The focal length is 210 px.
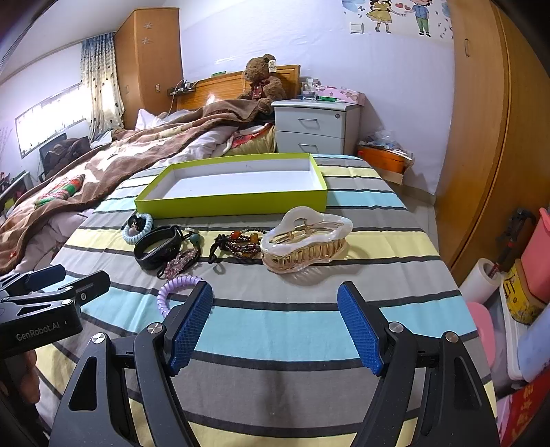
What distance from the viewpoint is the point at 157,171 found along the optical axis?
0.461m

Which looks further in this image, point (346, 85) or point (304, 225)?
point (346, 85)

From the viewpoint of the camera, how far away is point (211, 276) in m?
0.198

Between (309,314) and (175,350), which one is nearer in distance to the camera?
(175,350)

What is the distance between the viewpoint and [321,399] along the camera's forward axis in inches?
4.16

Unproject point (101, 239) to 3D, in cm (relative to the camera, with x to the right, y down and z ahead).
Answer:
(-27.1, 1.2, 25.2)

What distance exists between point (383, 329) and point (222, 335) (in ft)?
0.403

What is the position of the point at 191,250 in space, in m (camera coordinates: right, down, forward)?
(-0.090, 0.021, 0.220)

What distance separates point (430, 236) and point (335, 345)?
114.5cm

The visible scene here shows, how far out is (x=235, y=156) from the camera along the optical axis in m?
0.379

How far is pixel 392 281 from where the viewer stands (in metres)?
0.178

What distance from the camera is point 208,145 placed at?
0.819 meters

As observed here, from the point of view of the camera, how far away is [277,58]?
120.8cm

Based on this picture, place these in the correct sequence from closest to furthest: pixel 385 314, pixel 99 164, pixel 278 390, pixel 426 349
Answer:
pixel 426 349 < pixel 278 390 < pixel 385 314 < pixel 99 164

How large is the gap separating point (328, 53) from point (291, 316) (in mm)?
1575

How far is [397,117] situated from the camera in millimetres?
1042

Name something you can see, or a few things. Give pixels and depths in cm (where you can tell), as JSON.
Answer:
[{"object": "white nightstand", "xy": [316, 127], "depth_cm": 95.2}, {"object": "purple spiral tie", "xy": [168, 292]}, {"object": "black wristband", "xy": [155, 257], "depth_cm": 20.1}, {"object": "beaded bracelet", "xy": [241, 245]}, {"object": "empty lime-green box", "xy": [234, 207], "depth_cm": 27.1}, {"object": "blue spiral hair tie", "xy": [132, 238]}]

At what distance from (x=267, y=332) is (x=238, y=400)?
59 mm
